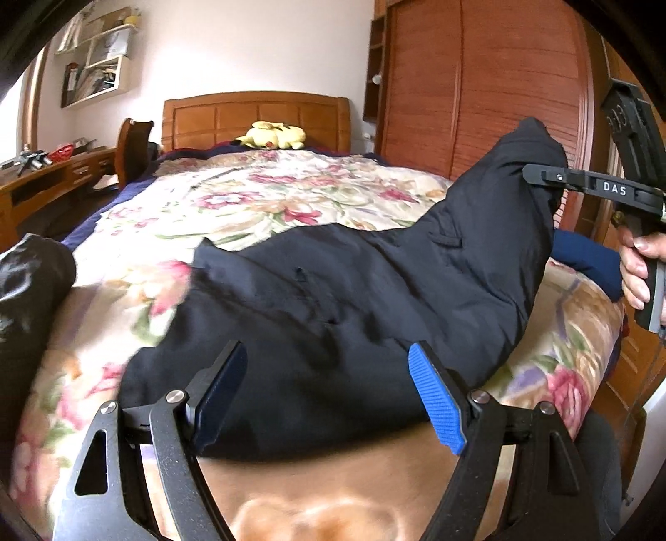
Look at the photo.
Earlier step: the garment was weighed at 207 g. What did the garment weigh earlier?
It weighed 207 g.
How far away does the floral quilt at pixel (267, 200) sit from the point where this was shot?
Around 61.7 cm.
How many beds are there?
There is one bed.
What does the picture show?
A gripper is in front of a bed where a black garment lies on a floral quilt, while a hand holds another gripper at the right.
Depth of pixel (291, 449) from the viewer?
Around 12.4 cm.
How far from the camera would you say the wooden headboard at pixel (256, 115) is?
Around 143.8 cm.
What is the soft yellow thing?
A plush toy
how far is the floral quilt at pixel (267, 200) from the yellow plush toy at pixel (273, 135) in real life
Around 103.4 cm.
